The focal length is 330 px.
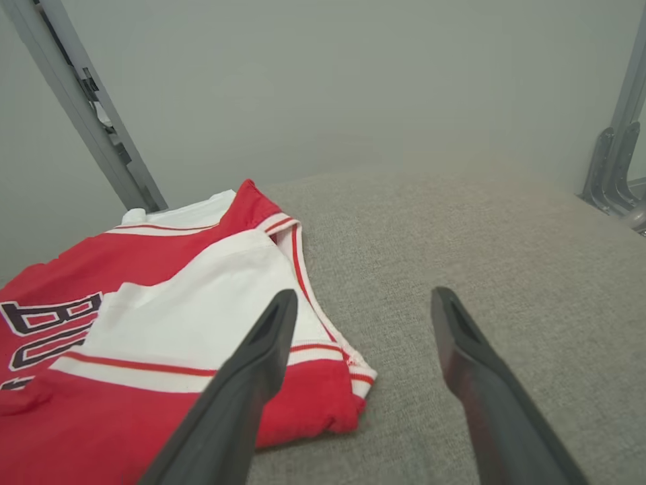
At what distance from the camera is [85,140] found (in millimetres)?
603

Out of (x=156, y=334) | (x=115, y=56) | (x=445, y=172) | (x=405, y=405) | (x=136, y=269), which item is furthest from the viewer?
(x=115, y=56)

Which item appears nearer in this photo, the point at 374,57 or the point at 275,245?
the point at 275,245

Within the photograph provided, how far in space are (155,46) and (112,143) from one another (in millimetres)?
182

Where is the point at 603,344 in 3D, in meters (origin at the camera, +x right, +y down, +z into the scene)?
(0.145, 0.052, 0.152)

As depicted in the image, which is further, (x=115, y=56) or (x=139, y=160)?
(x=139, y=160)

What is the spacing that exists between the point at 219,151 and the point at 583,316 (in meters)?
0.61

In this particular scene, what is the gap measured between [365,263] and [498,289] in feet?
0.29

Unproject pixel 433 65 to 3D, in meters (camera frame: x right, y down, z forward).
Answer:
(0.192, -0.308, 0.583)

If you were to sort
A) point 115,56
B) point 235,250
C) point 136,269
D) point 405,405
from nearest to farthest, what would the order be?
point 405,405, point 235,250, point 136,269, point 115,56

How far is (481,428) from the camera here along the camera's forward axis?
63 mm

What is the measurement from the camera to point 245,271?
0.22 metres

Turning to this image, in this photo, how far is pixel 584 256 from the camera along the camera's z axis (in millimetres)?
205

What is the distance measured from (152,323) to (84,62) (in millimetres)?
544

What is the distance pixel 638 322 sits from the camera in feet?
0.52

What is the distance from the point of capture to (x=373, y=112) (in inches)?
24.39

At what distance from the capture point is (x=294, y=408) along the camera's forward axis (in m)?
0.14

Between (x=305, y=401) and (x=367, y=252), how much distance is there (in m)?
0.13

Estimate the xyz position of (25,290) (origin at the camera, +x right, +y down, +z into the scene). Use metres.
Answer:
(-0.208, 0.034, 0.246)

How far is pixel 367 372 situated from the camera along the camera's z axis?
0.15m

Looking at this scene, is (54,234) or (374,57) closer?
(374,57)

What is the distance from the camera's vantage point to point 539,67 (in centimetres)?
59.1

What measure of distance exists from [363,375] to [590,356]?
0.12 m
